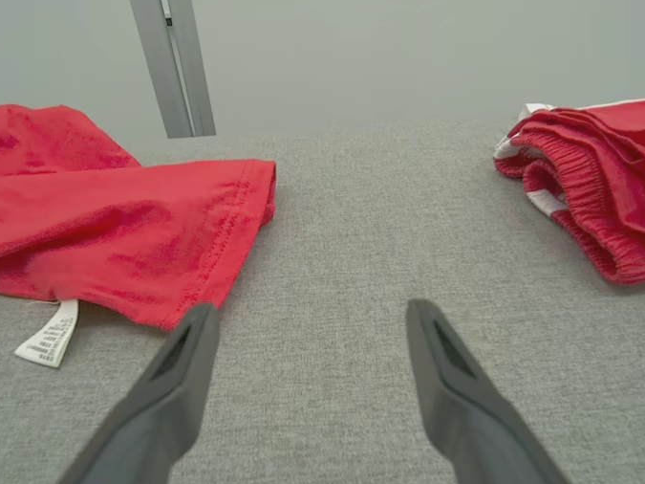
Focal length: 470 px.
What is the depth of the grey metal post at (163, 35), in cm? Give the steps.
Physical span: about 7.6 cm
Edge pixels: (141, 40), (196, 29)
Span in pixels = sqrt((196 - 141)^2 + (40 - 29)^2) = 56 px
Distance = focal length * physical span / span in pixels = 470 * 7.6 / 56 = 63.8 cm
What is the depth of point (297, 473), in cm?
15.9
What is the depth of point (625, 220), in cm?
19.9
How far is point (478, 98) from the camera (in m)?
0.668
